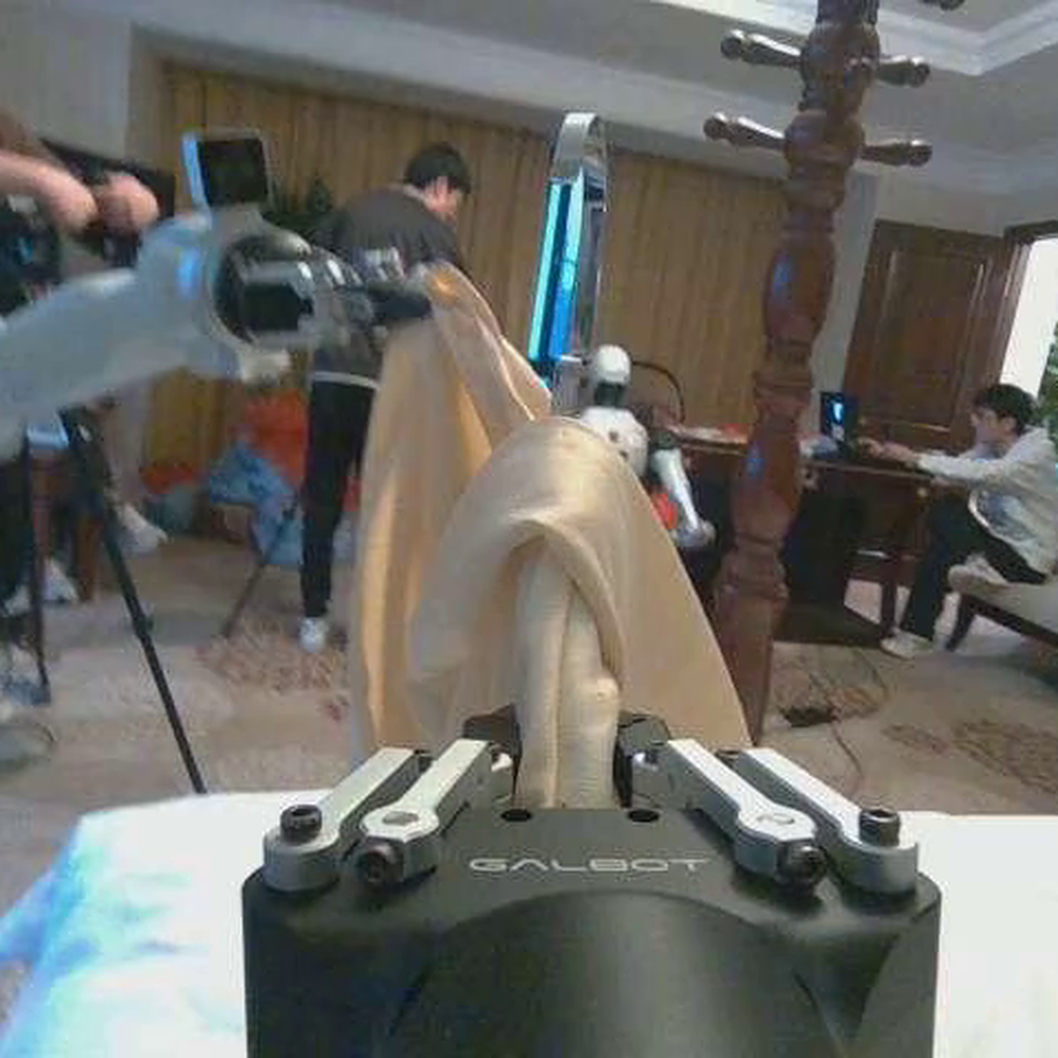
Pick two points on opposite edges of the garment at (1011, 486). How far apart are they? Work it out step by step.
Actual size ≈ 41.8 cm
Endpoints: (979, 522), (1050, 444)
Size in the image = √((1050 - 979)² + (522 - 444)²) = 105 px
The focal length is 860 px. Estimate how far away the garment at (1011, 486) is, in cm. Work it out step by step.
Distance from the camera = focal length × actual size / size in the image = 860 × 41.8 / 105 = 342.4 cm
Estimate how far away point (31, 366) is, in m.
0.602
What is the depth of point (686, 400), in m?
5.307
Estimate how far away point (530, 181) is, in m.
4.822
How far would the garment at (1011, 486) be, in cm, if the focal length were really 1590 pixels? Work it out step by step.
Distance from the camera = focal length × actual size / size in the image = 1590 × 41.8 / 105 = 633.0 cm
